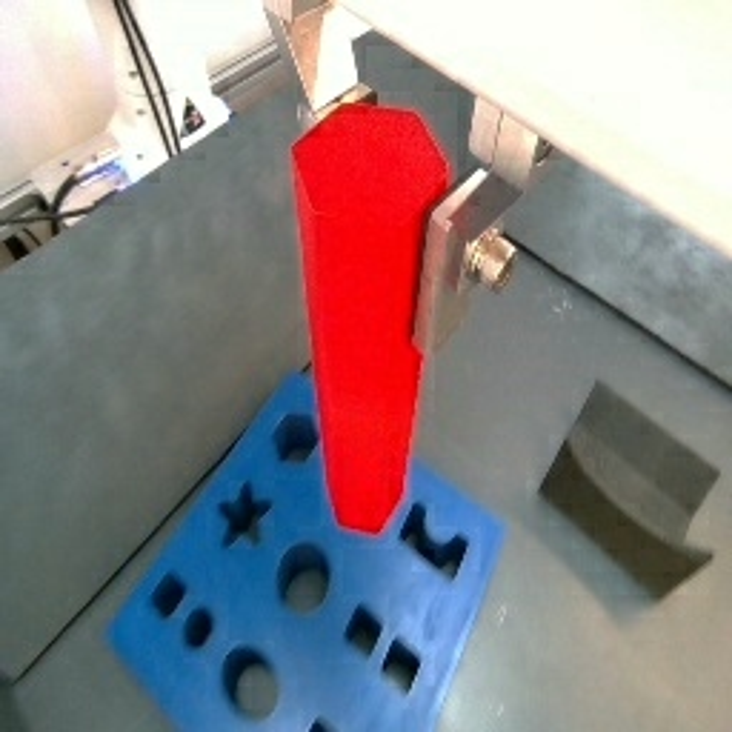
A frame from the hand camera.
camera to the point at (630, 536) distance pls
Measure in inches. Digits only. 14.9
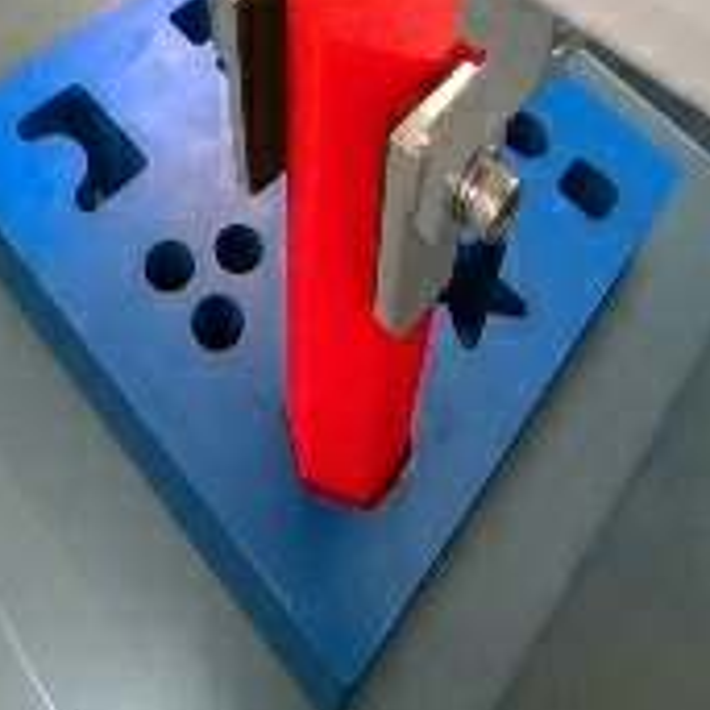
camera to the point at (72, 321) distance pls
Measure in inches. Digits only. 8.6
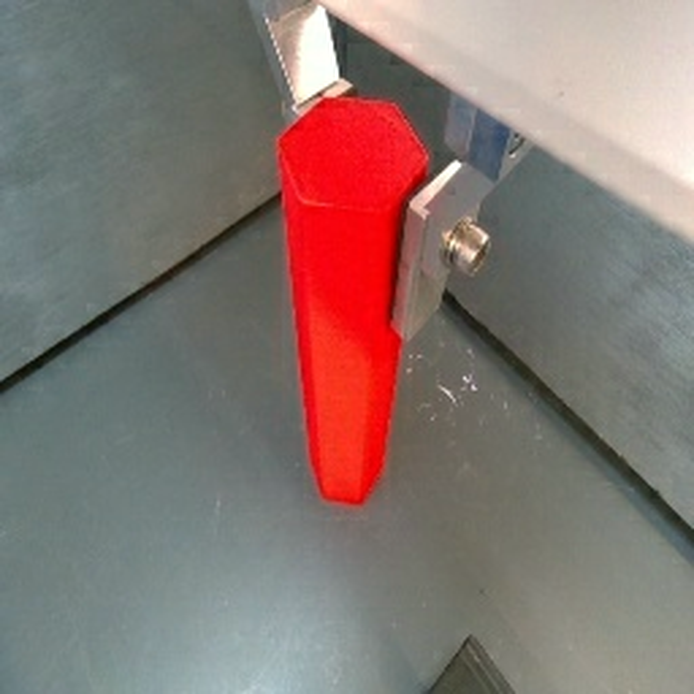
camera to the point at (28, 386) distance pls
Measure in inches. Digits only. 10.3
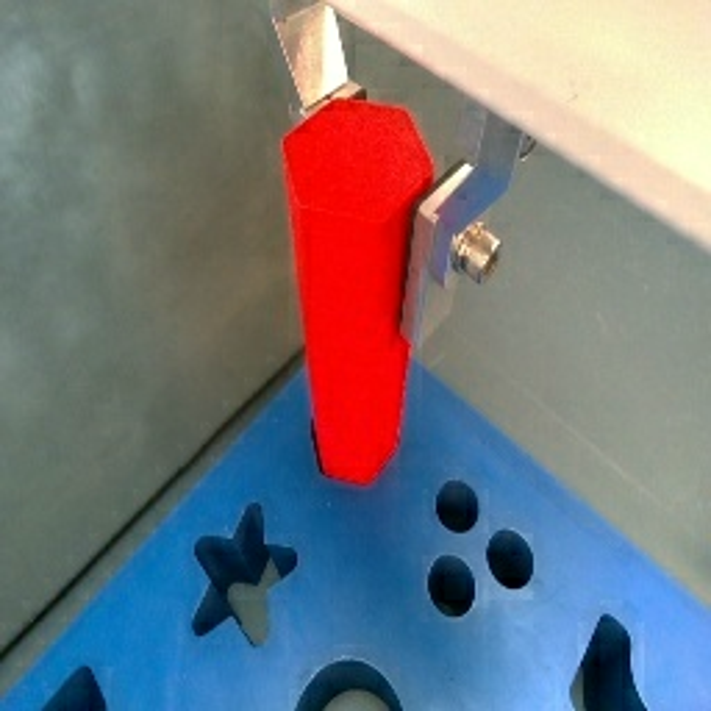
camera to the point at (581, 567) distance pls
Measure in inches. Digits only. 6.8
